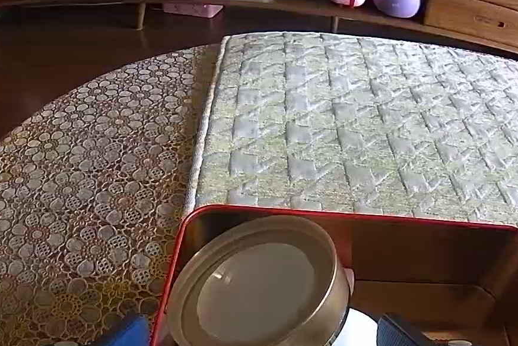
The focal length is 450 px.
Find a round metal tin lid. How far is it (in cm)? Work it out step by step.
Position in the image: (256, 307)
Opposite edges: (176, 342), (339, 262)
Apparent size = √((339 − 176)² + (342 − 262)²) = 182 px
Physical size ≈ 6.9 cm
Depth = focal length × physical size / apparent size = 450 × 6.9 / 182 = 17.1 cm
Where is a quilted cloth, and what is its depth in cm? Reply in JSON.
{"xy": [309, 119], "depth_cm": 37.2}
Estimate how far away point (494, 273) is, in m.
0.22
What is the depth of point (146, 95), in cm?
40.1
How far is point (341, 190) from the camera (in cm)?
31.2
